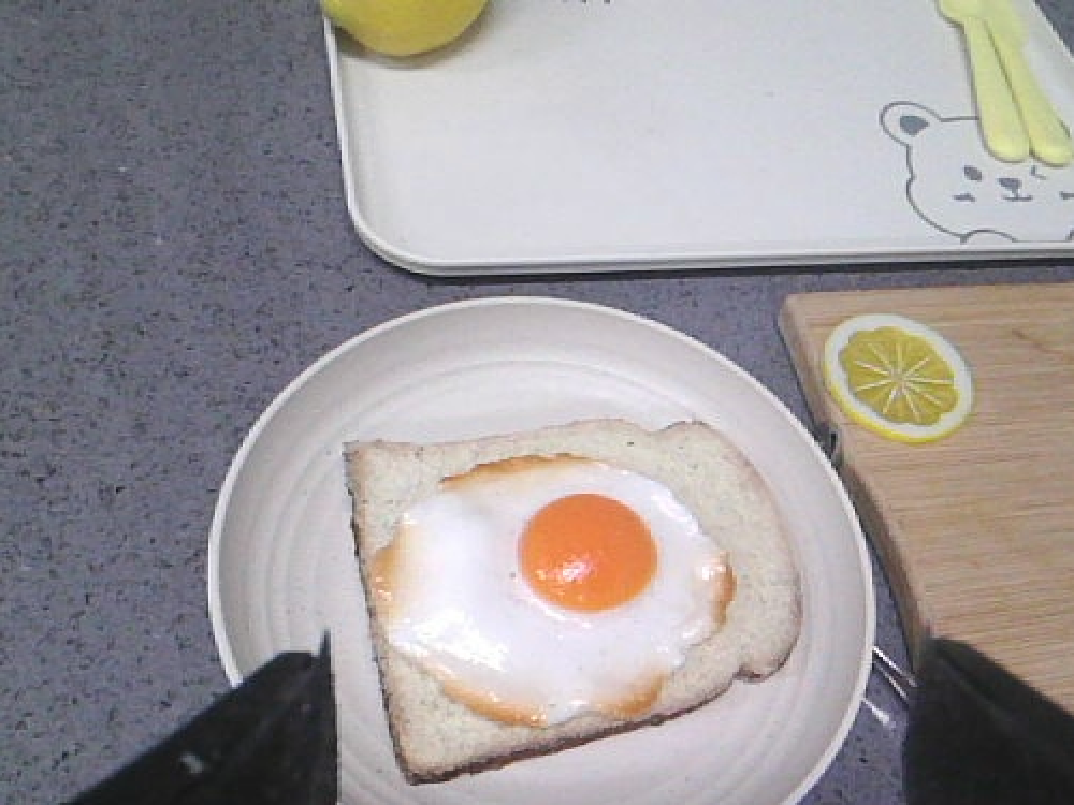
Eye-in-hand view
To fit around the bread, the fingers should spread 13 centimeters.
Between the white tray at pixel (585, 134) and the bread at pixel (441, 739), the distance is 28 centimeters.
